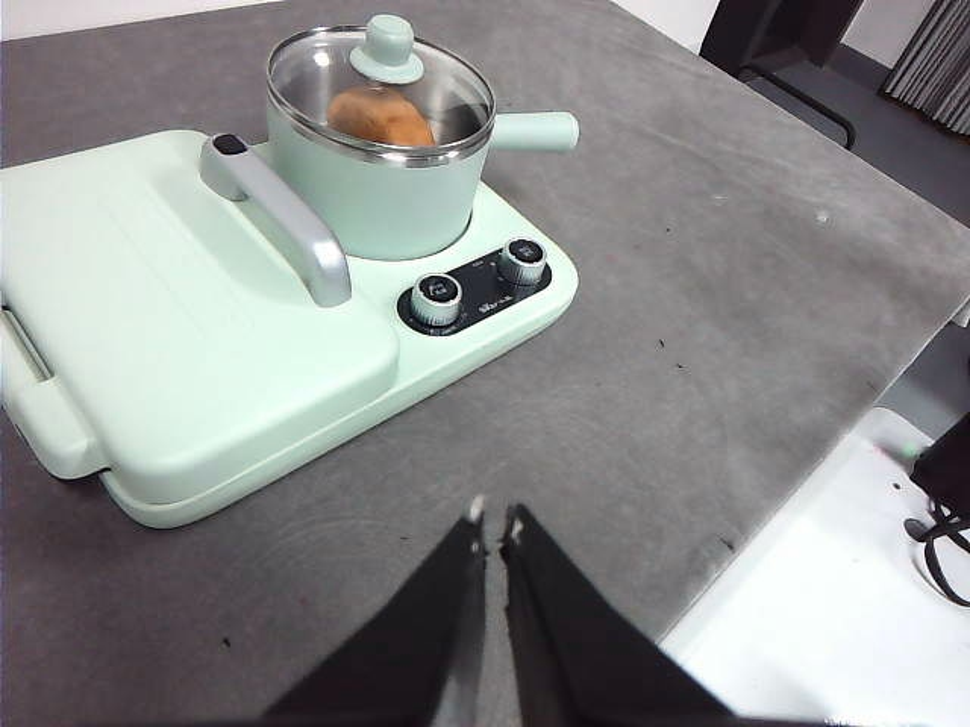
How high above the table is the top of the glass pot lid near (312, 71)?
~18.6 cm.

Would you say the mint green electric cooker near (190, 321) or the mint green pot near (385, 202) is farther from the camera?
The mint green pot.

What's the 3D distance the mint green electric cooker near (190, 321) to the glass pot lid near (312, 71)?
~21.1 cm.

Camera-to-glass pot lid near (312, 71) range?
~48.1 cm.

